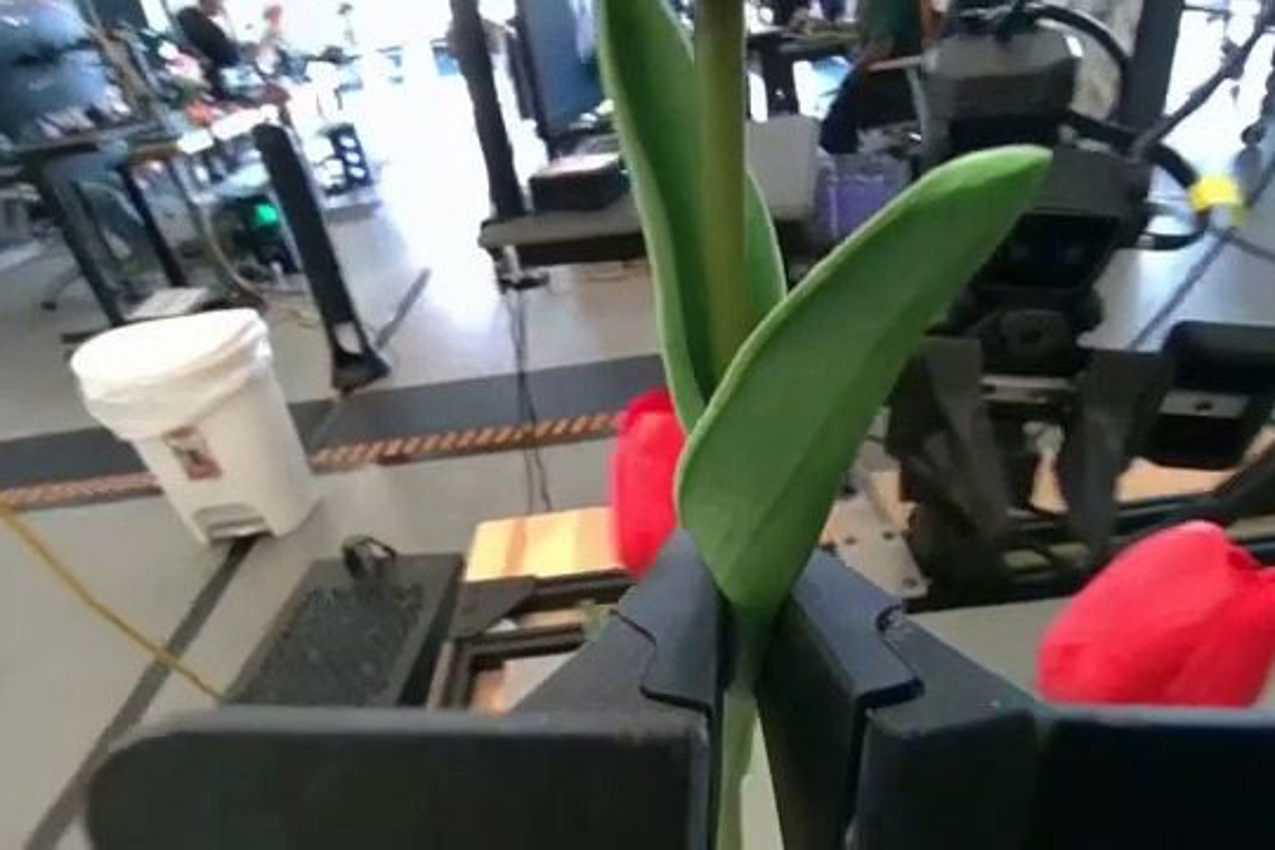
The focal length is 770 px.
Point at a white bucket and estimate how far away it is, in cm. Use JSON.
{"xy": [175, 376], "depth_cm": 189.5}
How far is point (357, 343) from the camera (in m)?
3.088
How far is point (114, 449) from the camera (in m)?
2.820
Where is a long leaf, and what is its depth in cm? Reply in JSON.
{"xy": [648, 69], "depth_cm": 8.5}
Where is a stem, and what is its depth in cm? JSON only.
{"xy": [721, 149], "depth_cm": 8.3}
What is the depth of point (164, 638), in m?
1.935
